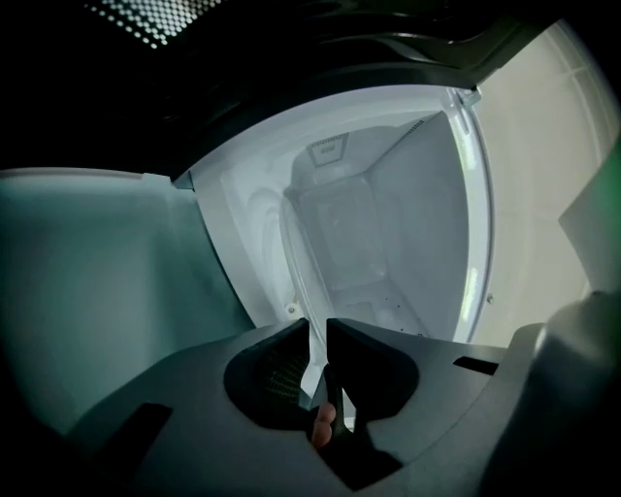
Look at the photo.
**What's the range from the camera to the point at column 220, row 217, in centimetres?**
About 10.1 centimetres

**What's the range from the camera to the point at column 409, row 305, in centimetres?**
About 25.1 centimetres

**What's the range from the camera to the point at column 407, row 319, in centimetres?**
About 22.4 centimetres

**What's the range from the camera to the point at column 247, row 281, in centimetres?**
About 11.6 centimetres

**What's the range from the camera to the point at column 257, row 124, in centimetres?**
About 7.2 centimetres

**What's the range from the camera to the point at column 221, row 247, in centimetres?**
About 10.8 centimetres

